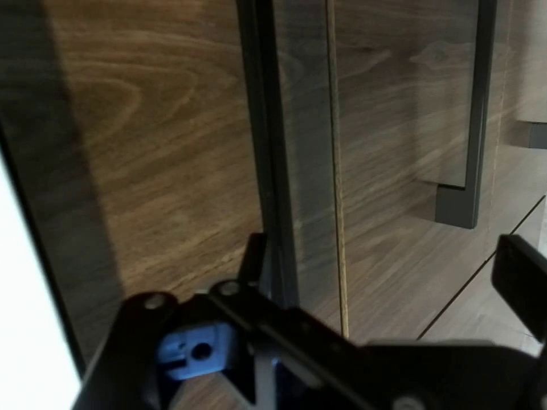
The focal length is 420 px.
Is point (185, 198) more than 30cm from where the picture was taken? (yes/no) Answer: no
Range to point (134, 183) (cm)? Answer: 15.7cm
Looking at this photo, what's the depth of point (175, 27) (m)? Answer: 0.157m
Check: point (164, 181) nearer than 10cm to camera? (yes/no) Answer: no
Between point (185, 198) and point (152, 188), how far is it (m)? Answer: 0.016m
